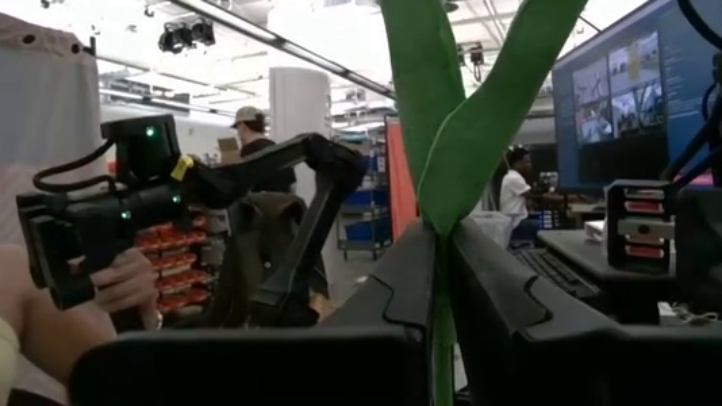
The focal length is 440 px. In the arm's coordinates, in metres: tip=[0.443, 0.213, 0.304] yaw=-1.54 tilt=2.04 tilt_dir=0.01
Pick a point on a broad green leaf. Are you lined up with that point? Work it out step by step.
Broad green leaf: pixel (423, 56)
Where the gripper would land, going straight down: (440, 238)
Error right in the image ≈ -0.002 m
Error up in the image ≈ -0.001 m
Image right, in the arm's axes = (cos(yaw), sin(yaw)) = (cos(-1.54), sin(-1.54)) = (0.031, -1.000)
Image up, in the arm's axes = (-sin(yaw), cos(yaw)) = (1.000, 0.031)
Move = error right × image right + error up × image up = -0.002 × (0.031, -1.000) + (-0.001) × (1.000, 0.031) = (-0.001, 0.002) m
Target = tip + move = (0.443, 0.213) + (-0.001, 0.002) = (0.442, 0.215) m
Distance to move = √((-0.001)² + 0.002²) = 0.002 m
Lined up (within 0.02 m)? 0.002 < 0.02, so yes
